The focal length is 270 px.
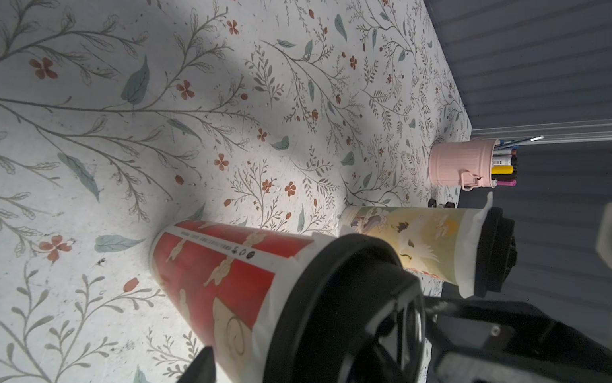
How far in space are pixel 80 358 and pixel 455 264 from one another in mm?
322

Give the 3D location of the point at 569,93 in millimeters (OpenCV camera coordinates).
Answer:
(591, -205, 660)

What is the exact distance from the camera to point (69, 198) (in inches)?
6.50

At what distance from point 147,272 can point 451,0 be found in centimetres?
65.3

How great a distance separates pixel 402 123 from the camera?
514mm

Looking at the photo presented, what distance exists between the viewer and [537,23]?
21.22 inches

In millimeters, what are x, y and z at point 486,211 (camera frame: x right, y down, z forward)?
(175, 19, 274)

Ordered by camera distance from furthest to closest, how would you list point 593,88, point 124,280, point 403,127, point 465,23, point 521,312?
point 593,88
point 465,23
point 403,127
point 124,280
point 521,312

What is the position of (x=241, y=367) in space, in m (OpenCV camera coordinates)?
(-0.023, 0.059, 0.092)

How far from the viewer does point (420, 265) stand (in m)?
0.307

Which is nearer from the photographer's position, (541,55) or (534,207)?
(541,55)

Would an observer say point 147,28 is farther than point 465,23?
No

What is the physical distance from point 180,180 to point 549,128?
93.8 centimetres

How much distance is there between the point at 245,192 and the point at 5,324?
0.186m

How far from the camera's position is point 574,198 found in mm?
704

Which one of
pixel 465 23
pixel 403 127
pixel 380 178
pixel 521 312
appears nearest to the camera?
pixel 521 312

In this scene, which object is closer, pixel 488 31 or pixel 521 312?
pixel 521 312

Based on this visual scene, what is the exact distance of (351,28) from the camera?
1.256 ft

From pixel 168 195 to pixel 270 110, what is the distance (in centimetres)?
13.4

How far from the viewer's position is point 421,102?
0.571 metres

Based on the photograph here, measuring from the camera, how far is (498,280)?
266mm

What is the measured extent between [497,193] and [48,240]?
3.148 ft

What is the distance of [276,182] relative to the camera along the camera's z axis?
0.973 ft
